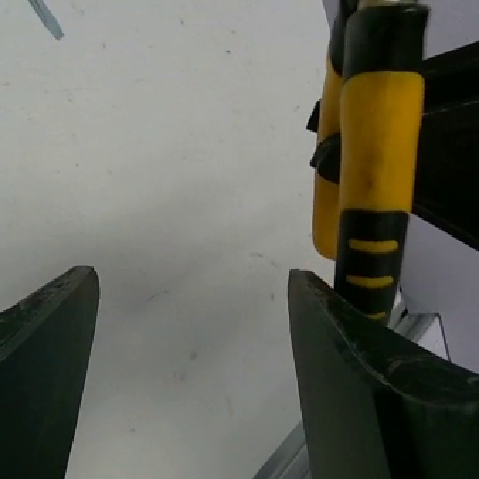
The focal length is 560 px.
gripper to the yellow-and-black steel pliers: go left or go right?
Right
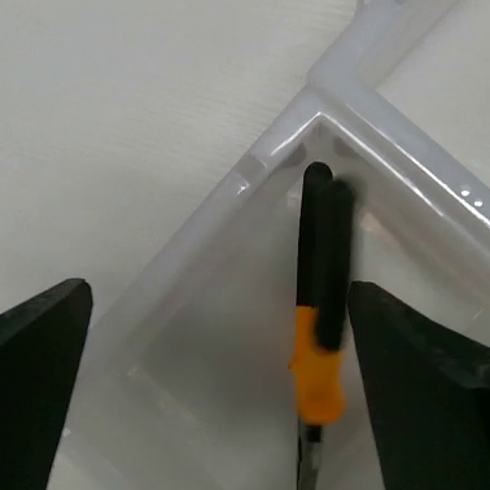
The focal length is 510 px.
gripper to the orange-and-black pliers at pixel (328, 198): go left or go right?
Right
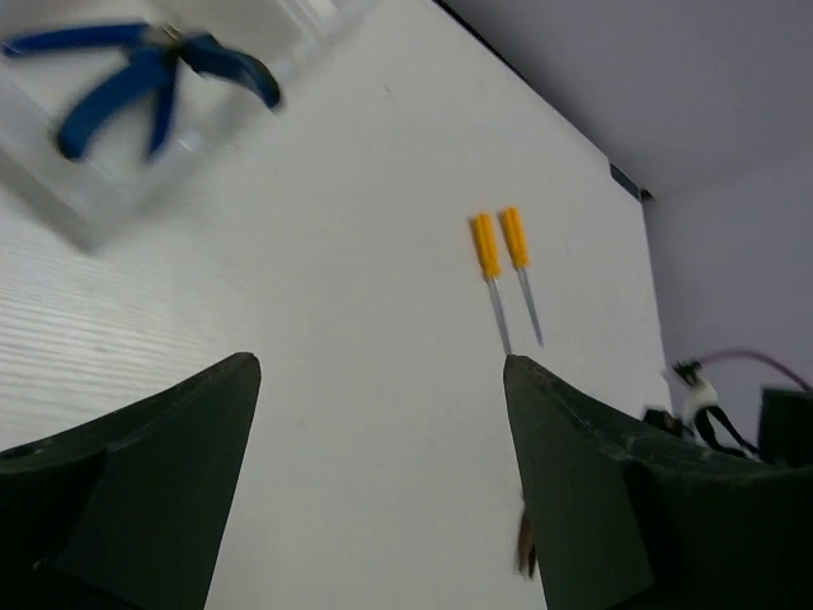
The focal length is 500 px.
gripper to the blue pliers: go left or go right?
Left
